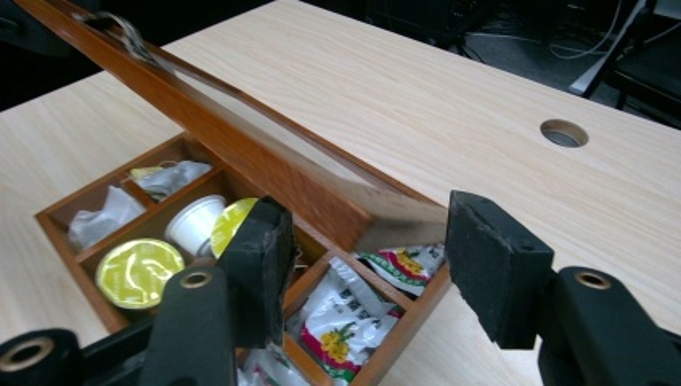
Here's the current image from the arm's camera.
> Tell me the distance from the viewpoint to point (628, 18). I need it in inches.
57.9 inches
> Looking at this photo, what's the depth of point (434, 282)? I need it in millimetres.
213 millimetres
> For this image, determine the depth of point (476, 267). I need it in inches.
3.1 inches
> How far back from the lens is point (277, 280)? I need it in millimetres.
78 millimetres
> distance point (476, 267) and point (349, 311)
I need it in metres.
0.148 metres
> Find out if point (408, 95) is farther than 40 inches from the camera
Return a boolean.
false
